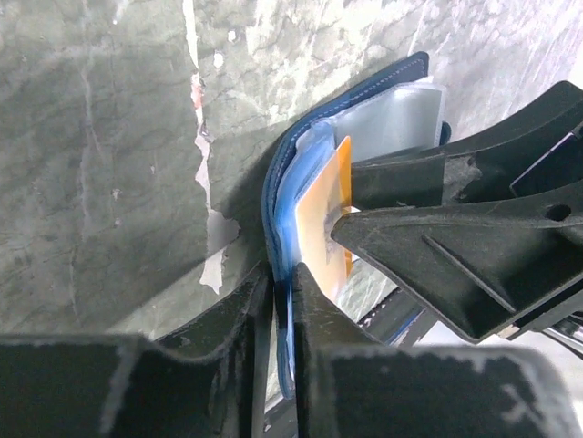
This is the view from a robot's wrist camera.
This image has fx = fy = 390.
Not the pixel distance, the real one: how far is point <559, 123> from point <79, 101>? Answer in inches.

7.3 in

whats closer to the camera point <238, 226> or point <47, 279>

point <47, 279>

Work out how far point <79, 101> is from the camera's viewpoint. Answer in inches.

4.0 in

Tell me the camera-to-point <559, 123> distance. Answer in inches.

6.7 in

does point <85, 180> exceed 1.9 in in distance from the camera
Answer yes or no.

yes

